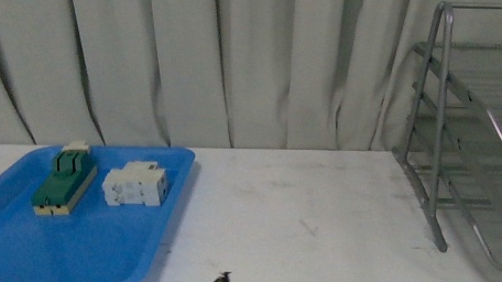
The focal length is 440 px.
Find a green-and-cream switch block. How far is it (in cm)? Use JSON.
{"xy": [63, 187], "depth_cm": 58.6}
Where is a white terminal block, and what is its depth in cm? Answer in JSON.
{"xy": [133, 185], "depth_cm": 58.6}
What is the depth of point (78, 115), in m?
0.721
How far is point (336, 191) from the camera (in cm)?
65.1
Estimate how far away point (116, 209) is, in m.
0.597
